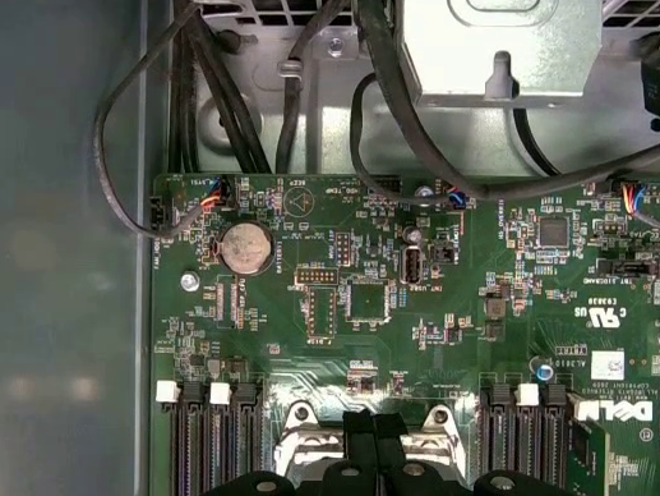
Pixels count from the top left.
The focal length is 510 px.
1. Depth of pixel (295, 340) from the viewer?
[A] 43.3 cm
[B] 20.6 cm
[B] 20.6 cm
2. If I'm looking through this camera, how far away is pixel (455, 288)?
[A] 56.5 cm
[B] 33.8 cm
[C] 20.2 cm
[C] 20.2 cm
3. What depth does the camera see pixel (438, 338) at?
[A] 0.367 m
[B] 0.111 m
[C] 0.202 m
[C] 0.202 m
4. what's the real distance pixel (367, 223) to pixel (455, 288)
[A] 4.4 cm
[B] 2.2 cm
[A] 4.4 cm
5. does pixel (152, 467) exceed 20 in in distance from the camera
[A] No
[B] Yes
[A] No
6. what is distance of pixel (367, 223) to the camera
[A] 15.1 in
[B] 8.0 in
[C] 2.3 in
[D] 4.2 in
[B] 8.0 in
